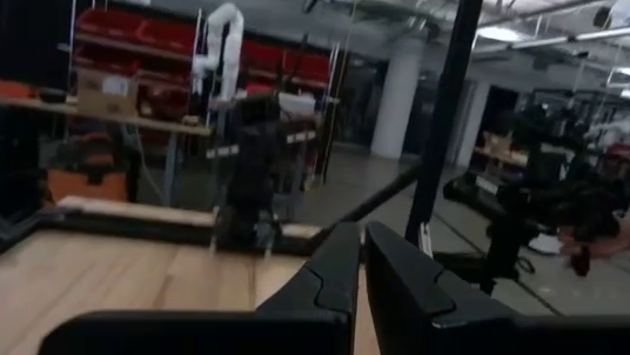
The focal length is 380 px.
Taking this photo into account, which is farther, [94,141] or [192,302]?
[94,141]

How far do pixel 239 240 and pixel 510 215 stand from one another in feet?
1.99

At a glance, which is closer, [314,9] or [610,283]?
[610,283]

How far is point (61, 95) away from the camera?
9.267 feet

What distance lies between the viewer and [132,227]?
769mm

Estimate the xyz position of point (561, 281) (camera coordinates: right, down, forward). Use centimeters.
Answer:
(213.5, 90.3, 318.0)

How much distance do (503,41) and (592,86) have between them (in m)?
1.35

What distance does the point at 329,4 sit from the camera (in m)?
5.29

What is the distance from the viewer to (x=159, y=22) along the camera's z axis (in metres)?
4.43

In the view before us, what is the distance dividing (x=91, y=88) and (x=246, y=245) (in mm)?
2426

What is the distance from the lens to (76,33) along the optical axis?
4200 millimetres

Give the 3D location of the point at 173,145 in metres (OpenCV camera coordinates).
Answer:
(-1.136, -0.260, 3.108)

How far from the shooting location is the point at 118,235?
75.0cm

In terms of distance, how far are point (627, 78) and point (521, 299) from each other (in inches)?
158.30

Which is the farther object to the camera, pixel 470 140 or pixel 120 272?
pixel 470 140

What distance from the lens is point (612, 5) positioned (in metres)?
4.34

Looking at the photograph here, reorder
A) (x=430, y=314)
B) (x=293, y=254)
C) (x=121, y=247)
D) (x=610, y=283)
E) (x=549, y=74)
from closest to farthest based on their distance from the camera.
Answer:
(x=430, y=314)
(x=121, y=247)
(x=293, y=254)
(x=610, y=283)
(x=549, y=74)

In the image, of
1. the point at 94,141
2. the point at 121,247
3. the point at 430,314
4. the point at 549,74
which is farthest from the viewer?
the point at 549,74

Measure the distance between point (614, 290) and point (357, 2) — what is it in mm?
4548

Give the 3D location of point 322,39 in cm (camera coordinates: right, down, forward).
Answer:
(11.0, -193.5, 531.4)

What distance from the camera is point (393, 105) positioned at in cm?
562.7

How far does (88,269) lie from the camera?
0.62 metres

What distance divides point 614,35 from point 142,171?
5673 mm
